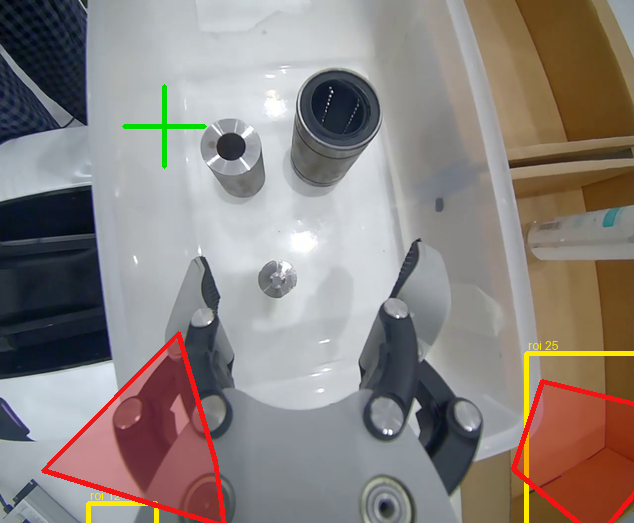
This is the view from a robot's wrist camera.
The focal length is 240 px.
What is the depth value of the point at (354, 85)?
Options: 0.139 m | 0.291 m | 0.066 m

0.139 m

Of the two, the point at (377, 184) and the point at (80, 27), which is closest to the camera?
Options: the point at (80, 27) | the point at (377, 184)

the point at (377, 184)

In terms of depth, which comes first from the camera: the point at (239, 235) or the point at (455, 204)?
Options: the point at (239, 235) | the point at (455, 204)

the point at (455, 204)

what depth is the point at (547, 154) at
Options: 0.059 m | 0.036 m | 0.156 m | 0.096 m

0.156 m

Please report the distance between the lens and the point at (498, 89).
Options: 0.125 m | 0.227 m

0.227 m

